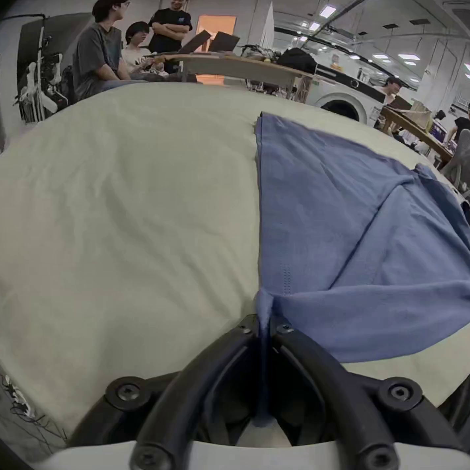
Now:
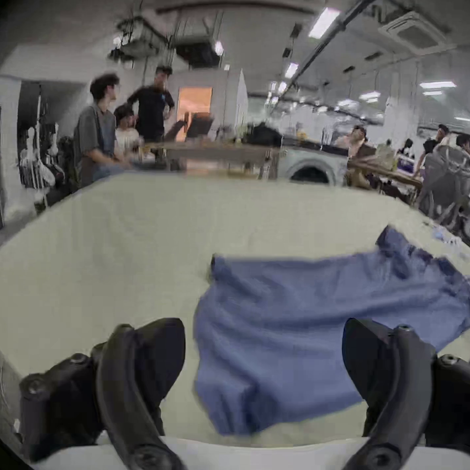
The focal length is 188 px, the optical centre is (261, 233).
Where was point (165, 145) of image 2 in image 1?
[182, 55]
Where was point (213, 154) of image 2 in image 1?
[236, 71]
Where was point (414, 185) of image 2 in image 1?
[442, 154]
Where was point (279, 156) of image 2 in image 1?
[310, 83]
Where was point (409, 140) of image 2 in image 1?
[441, 112]
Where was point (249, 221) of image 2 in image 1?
hidden
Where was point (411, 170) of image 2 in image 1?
[441, 140]
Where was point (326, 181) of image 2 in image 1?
[356, 120]
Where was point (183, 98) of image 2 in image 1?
[202, 25]
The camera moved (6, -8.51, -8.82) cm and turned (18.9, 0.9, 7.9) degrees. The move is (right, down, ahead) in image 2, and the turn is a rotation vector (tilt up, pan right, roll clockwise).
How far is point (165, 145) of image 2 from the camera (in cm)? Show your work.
Same point in image 1: (182, 55)
Lens distortion: too large to triangulate
Estimated depth ≈ 102.7 cm
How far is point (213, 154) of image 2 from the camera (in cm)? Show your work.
Same point in image 1: (236, 71)
Lens distortion: too large to triangulate
Estimated depth ≈ 119.3 cm
